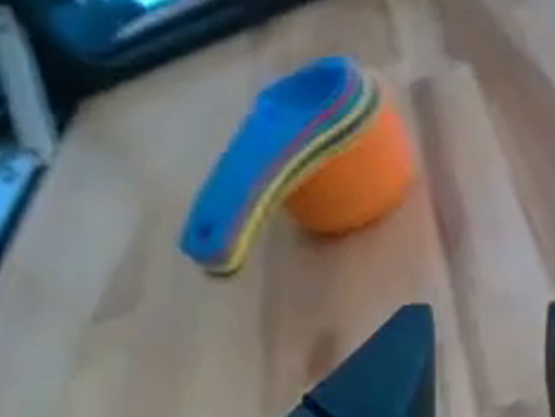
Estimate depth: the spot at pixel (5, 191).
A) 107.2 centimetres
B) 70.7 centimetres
B
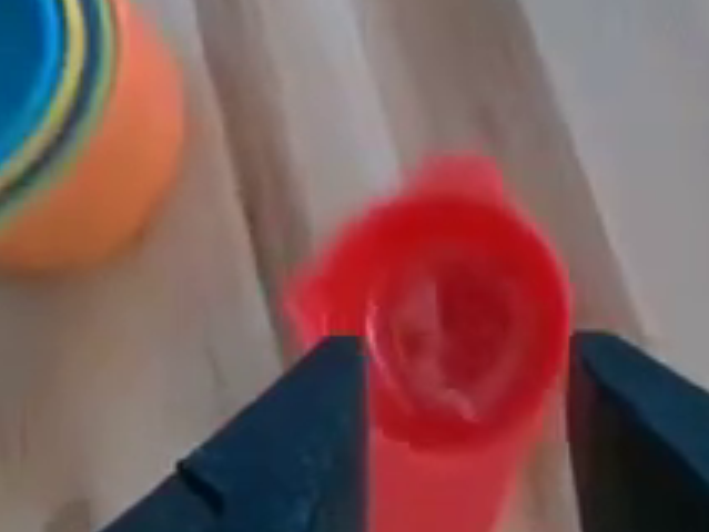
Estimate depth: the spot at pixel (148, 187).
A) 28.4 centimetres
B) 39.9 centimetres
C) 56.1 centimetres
A
